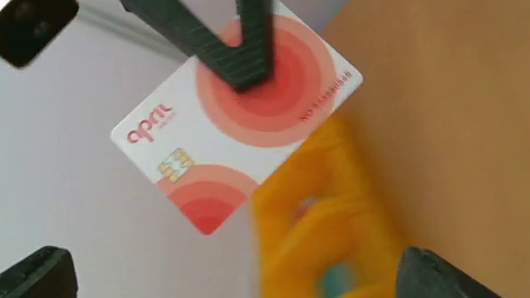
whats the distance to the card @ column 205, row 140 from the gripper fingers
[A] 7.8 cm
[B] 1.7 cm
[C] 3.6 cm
[A] 7.8 cm
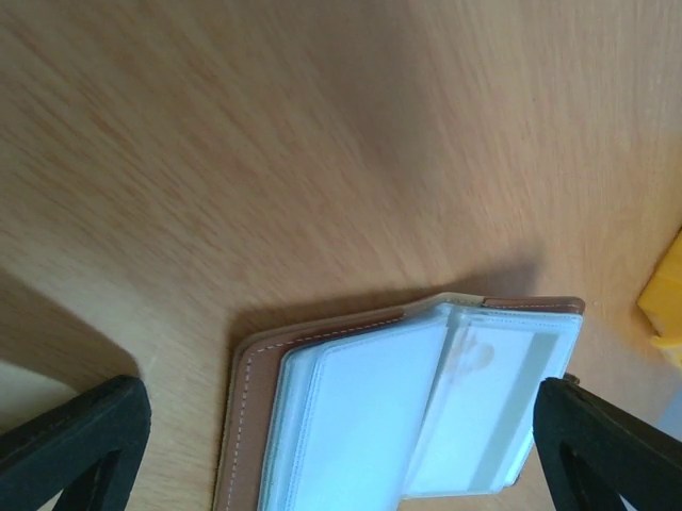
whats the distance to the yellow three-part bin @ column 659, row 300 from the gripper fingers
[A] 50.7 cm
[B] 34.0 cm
[B] 34.0 cm
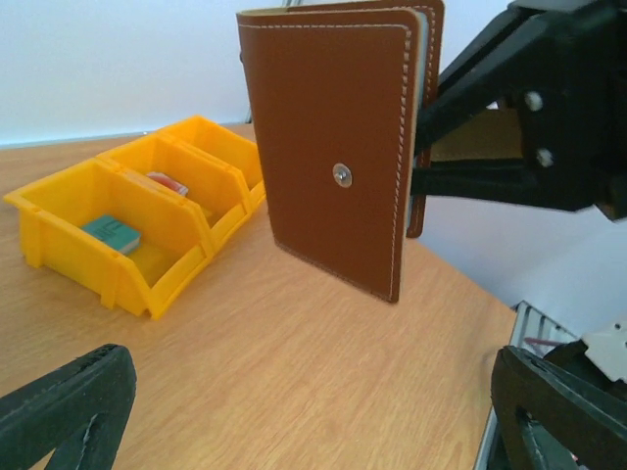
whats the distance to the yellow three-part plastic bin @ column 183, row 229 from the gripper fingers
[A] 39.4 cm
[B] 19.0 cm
[A] 39.4 cm
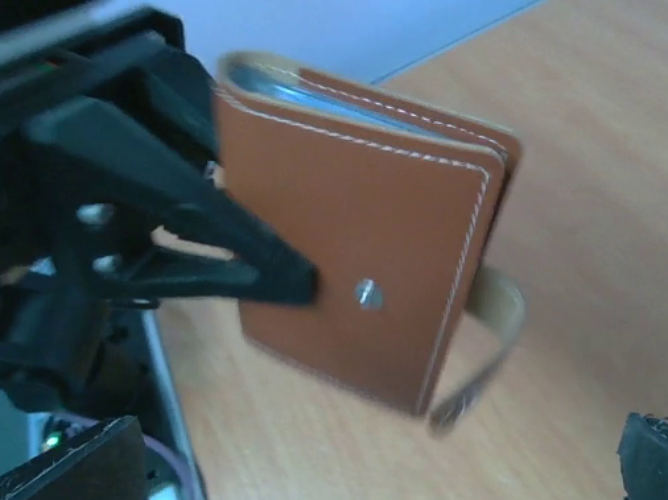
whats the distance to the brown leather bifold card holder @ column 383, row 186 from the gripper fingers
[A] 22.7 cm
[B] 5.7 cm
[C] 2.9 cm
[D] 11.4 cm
[B] 5.7 cm
